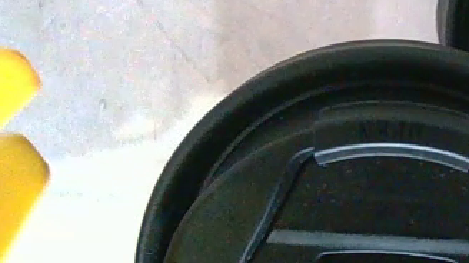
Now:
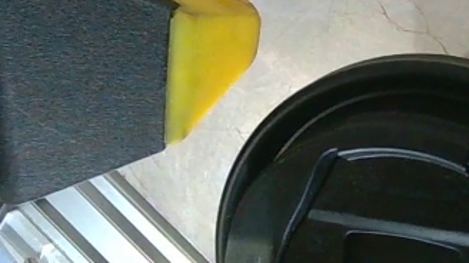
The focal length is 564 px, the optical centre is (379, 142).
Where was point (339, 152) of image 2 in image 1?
moved
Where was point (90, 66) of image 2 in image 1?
out of view
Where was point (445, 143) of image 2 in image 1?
moved
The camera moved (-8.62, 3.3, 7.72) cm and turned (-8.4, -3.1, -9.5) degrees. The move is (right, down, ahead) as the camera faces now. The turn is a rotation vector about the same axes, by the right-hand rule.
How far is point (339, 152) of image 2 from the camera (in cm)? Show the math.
Match in image 1: it moved, so can't triangulate
Estimated depth ~ 9.7 cm
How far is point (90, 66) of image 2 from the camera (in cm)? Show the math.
Match in image 1: out of view, so can't triangulate
Estimated depth ~ 11.2 cm
